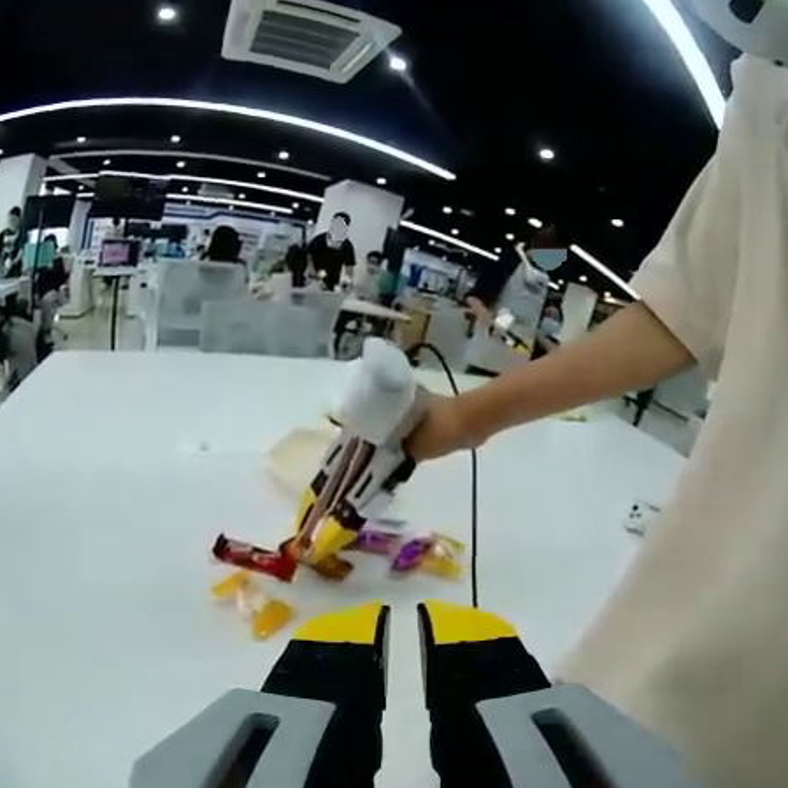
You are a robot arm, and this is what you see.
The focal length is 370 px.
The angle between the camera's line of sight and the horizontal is 17 deg.
